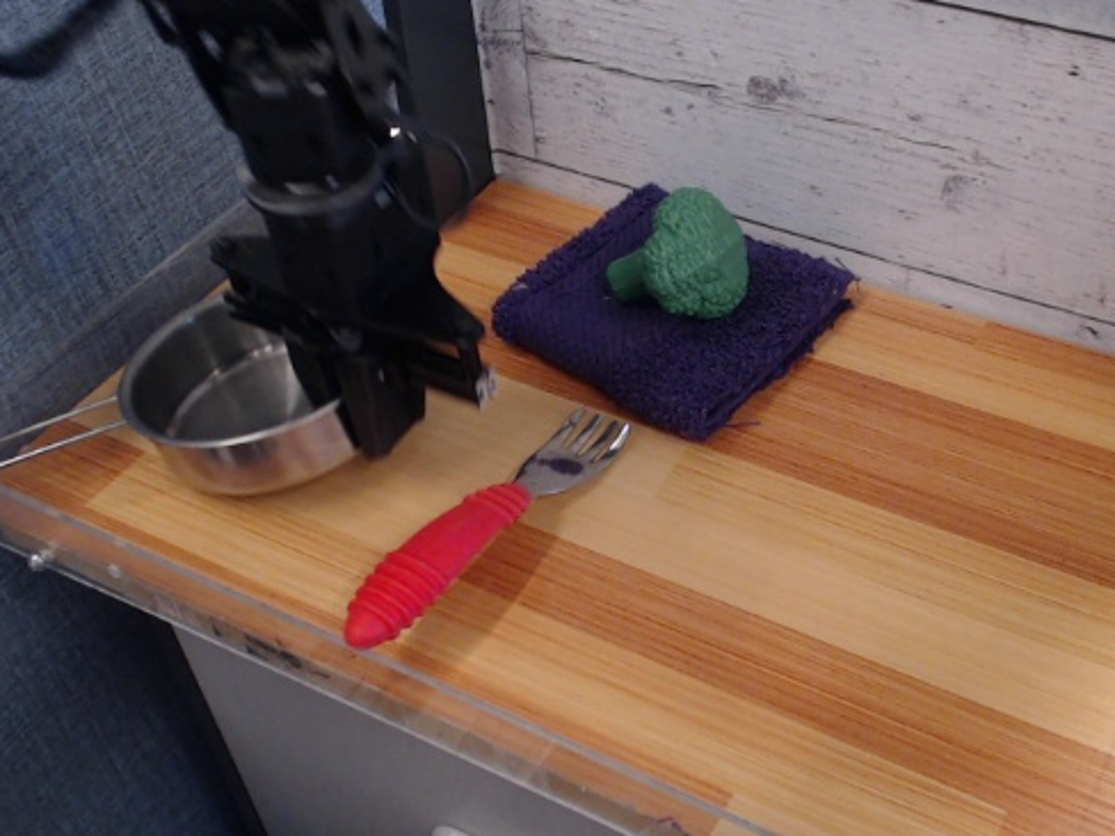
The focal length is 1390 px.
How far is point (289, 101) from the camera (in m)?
0.377
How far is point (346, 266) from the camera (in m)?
0.415
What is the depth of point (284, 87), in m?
0.374
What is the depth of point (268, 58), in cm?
38.3
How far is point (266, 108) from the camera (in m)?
0.379
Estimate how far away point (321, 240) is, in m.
0.409
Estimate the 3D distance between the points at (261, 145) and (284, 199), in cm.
1.6
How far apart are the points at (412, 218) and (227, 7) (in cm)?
10.6
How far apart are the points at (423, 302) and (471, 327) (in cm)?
2.0
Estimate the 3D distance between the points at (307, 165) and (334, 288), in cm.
4.3
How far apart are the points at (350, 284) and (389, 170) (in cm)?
3.6
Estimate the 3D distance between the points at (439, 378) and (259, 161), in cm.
8.6
